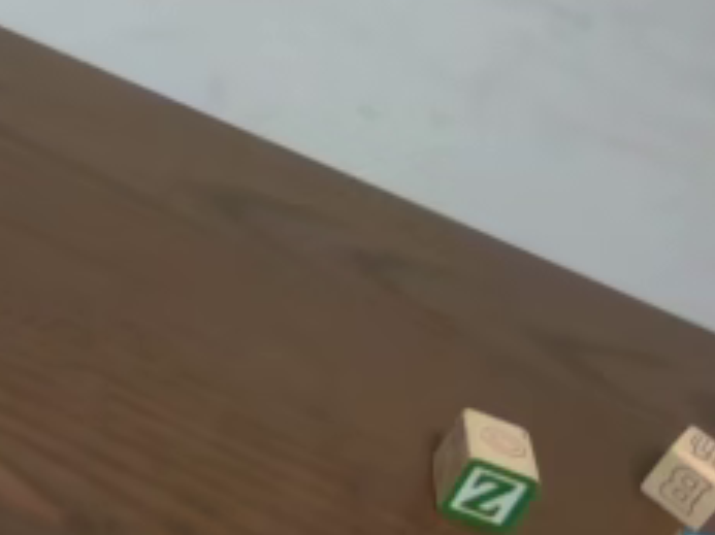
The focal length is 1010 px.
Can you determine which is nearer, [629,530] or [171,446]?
[171,446]

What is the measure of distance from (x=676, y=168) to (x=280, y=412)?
313 mm

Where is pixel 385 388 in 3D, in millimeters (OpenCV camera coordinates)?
(11, 53, 447)

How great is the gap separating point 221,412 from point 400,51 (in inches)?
10.77

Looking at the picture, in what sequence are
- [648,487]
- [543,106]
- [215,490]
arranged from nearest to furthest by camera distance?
[215,490] → [648,487] → [543,106]

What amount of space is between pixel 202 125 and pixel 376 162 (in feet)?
0.35

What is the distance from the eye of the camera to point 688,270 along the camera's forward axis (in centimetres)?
62.8

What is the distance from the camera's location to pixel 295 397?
1.355ft

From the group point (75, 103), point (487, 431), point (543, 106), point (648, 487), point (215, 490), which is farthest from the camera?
point (543, 106)

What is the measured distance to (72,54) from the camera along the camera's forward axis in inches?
23.37

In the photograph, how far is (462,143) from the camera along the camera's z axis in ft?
1.97

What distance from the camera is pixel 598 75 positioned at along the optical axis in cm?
57.6

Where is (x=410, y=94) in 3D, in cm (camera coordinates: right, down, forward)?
(2.9, -10.0, 58.9)

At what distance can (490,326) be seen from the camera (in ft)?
1.75

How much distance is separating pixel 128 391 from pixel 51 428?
1.54 inches

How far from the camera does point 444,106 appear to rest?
59.1cm

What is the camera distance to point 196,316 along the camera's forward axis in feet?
1.41

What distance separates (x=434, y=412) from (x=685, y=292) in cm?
25.5

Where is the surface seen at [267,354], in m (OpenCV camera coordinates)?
(-0.039, 0.037, 0.429)

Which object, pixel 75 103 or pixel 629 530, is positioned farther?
pixel 75 103

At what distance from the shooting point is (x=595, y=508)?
439mm

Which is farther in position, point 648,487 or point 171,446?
point 648,487

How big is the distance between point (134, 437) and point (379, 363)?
5.56 inches
